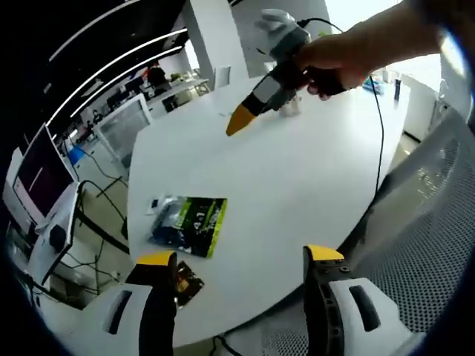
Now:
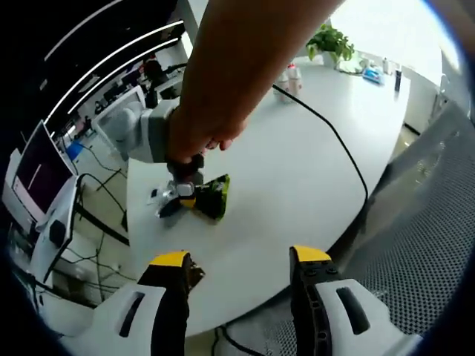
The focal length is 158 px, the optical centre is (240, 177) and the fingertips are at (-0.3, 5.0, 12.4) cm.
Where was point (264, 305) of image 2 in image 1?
[265, 314]
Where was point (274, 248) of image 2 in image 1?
[274, 258]
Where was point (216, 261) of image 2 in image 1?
[215, 272]
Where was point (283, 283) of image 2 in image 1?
[286, 290]
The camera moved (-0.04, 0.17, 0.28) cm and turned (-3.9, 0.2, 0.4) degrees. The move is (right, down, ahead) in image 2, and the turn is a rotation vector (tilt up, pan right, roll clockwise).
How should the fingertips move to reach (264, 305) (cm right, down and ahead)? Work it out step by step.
In image 1: (265, 314)
Lens distortion: too large to triangulate
Estimated depth ≈ 14.9 cm
Right of the camera ≈ 3.1 cm
Down from the camera ≈ 16.2 cm
From the fingertips = (right, down, depth) − fingertips = (3.1, 16.2, 14.9) − (-0.3, 5.0, 12.4) = (3.4, 11.2, 2.5) cm
Between the fingers? no
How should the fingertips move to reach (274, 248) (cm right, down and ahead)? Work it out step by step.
In image 1: (274, 258)
Lens distortion: too large to triangulate
Estimated depth ≈ 19.8 cm
Right of the camera ≈ 4.6 cm
Down from the camera ≈ 9.6 cm
From the fingertips = (right, down, depth) − fingertips = (4.6, 9.6, 19.8) − (-0.3, 5.0, 12.4) = (4.9, 4.6, 7.4) cm
Between the fingers? no
